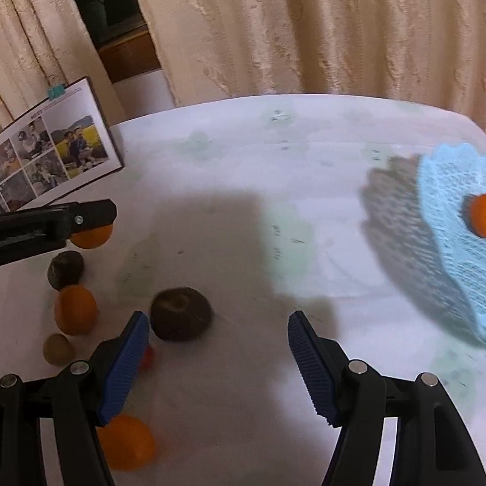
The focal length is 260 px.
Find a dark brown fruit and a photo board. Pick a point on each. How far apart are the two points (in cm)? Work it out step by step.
Dark brown fruit: at (182, 314), depth ≈ 15.8 cm
Photo board: at (45, 158), depth ≈ 29.8 cm
Difference across the image ≈ 27.9 cm
Depth difference = 29.8 - 15.8 = 14.0 cm
Distance = √(difference across the image² + depth difference²) = √(27.9² + 14.0²) = 31.2 cm
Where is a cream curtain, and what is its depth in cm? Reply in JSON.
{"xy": [304, 35], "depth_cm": 39.5}
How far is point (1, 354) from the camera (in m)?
0.190
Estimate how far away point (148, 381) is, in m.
0.155
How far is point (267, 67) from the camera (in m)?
0.407
